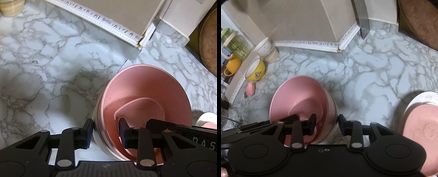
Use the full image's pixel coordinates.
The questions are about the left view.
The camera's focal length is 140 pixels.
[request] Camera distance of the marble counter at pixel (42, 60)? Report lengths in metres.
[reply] 0.279 metres from the camera.
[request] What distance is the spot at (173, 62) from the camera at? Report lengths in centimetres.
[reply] Maybe 42.2 centimetres.
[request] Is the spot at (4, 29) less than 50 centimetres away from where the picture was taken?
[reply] yes
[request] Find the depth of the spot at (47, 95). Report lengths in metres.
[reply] Maybe 0.246 metres.
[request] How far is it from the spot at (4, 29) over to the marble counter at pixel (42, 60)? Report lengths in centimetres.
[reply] My estimate is 18.0 centimetres.
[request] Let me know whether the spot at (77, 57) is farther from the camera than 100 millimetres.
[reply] yes
